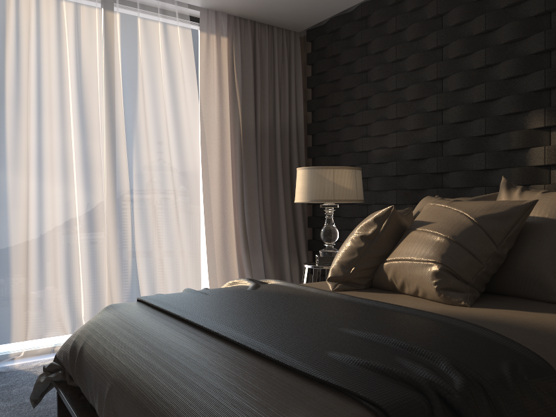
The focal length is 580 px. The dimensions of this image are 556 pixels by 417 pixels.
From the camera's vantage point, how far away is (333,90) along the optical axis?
15.5 ft

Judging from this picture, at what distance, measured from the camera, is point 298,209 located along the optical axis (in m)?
4.99

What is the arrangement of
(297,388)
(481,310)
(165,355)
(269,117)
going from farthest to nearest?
(269,117) → (481,310) → (165,355) → (297,388)

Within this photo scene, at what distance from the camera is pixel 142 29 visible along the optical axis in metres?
4.32

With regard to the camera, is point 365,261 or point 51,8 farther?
point 51,8

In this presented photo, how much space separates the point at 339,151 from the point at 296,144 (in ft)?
1.77

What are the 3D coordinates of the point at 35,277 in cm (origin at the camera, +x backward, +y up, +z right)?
(-390, -44, -154)

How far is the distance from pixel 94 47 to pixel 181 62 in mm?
637

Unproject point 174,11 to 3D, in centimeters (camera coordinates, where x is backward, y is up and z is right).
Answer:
(-442, 145, -75)

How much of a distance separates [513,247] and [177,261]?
9.11 ft

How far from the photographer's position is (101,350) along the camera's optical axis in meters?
2.10

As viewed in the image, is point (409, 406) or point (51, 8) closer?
point (409, 406)

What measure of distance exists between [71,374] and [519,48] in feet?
8.89

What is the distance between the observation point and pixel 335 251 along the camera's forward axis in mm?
3804

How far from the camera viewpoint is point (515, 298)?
2.20 meters

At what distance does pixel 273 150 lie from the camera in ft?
16.3

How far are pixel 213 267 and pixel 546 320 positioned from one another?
3123 mm

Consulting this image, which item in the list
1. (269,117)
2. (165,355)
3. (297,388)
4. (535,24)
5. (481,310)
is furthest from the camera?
(269,117)

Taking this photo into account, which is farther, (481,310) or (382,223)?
(382,223)

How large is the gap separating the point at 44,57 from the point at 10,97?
12.9 inches

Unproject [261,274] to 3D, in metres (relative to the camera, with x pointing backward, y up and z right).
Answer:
(-4.73, -0.53, -0.13)

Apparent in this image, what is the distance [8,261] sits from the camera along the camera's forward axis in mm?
3751

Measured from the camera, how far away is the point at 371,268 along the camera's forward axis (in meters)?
2.54
